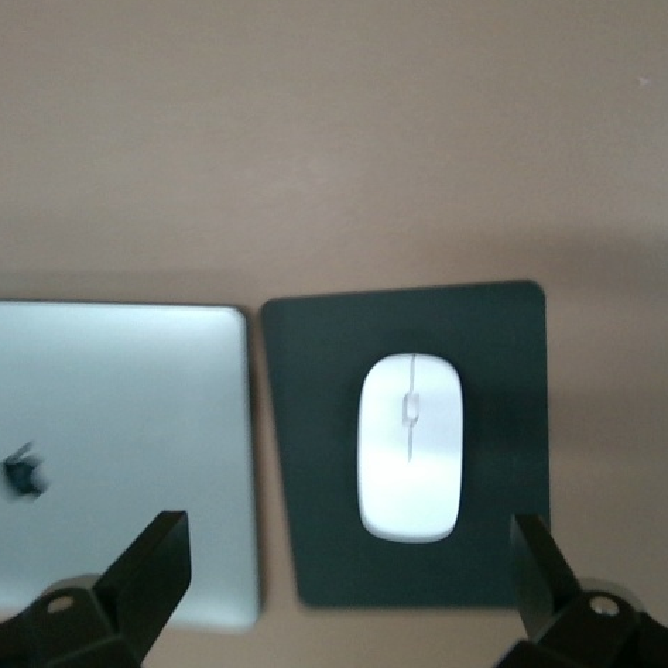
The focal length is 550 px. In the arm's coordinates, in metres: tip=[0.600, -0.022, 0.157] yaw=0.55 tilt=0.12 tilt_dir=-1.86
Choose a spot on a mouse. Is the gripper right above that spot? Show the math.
Mouse: at (408, 445)
Spot straight below the gripper: (389, 401)
Error right in the image: about 0.010 m
Error up in the image: about -0.026 m
Image right, in the arm's axes = (cos(yaw), sin(yaw)) = (cos(0.55), sin(0.55)) = (0.853, 0.523)
Image up, in the arm's axes = (-sin(yaw), cos(yaw)) = (-0.523, 0.853)
Move = error right * image right + error up * image up = 0.010 * (0.853, 0.523) + (-0.026) * (-0.523, 0.853) = (0.022, -0.017) m
Target = tip + move = (0.600, -0.022) + (0.022, -0.017) = (0.622, -0.039) m
Length of the move = sqrt(0.022^2 + (-0.017)^2) = 0.028 m
Lined up (within 0.02 m)? 0.028 >= 0.02, so no
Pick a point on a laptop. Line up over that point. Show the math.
Laptop: at (85, 442)
Spot straight below the gripper: (389, 401)
Error right in the image: about -0.191 m
Error up in the image: about -0.030 m
Image right, in the arm's axes = (cos(yaw), sin(yaw)) = (cos(0.55), sin(0.55)) = (0.853, 0.523)
Image up, in the arm's axes = (-sin(yaw), cos(yaw)) = (-0.523, 0.853)
Move = error right * image right + error up * image up = -0.191 * (0.853, 0.523) + (-0.030) * (-0.523, 0.853) = (-0.147, -0.125) m
Target = tip + move = (0.600, -0.022) + (-0.147, -0.125) = (0.453, -0.147) m
Length of the move = sqrt((-0.147)^2 + (-0.125)^2) = 0.193 m
Already lined up (within 0.02 m)? 0.193 >= 0.02, so no
